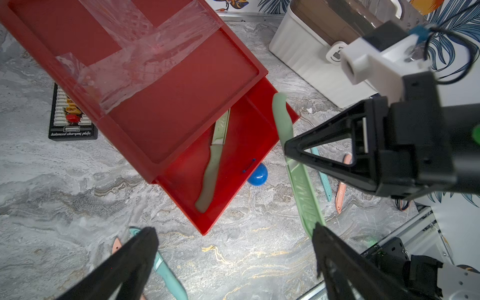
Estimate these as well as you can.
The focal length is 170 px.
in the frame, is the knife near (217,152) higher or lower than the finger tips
higher

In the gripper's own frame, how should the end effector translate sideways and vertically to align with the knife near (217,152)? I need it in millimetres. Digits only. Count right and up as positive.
-26, -30

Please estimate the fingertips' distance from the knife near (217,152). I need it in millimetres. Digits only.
146

